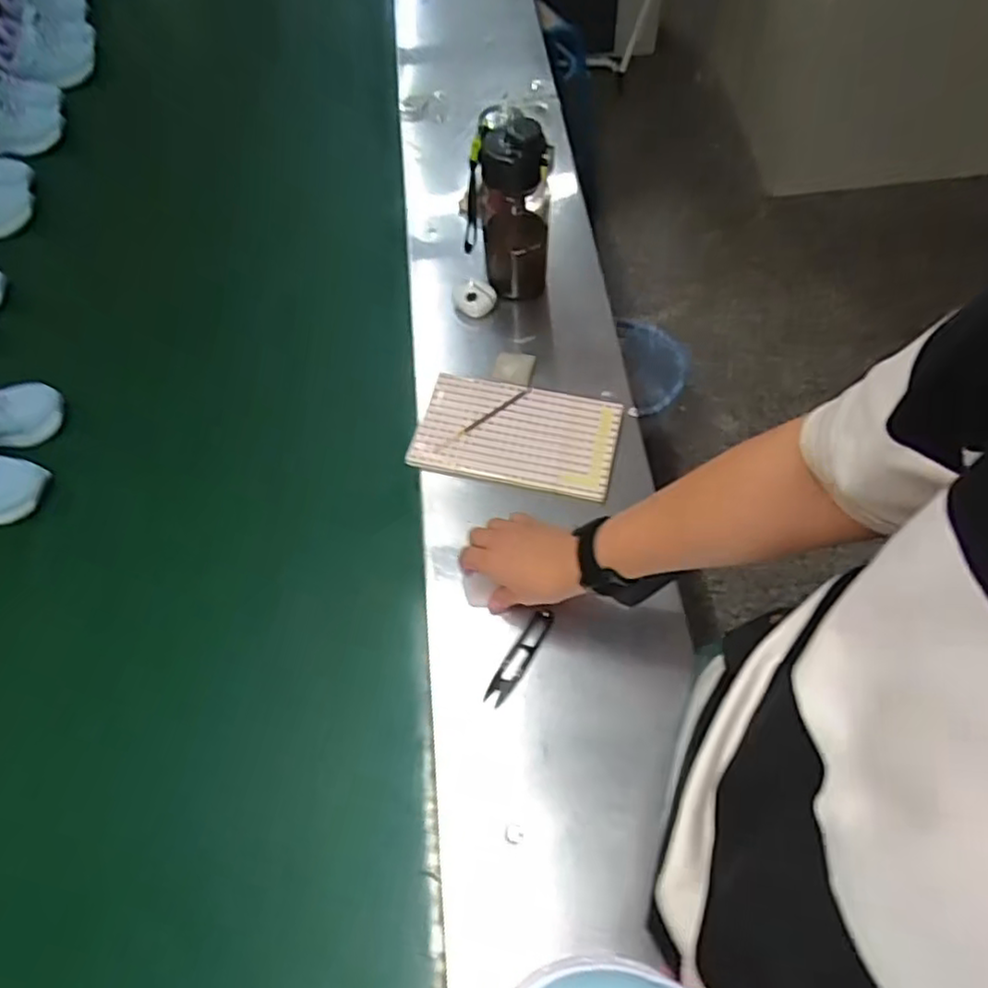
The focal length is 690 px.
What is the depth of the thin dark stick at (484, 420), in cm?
75.6
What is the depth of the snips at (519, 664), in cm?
63.4
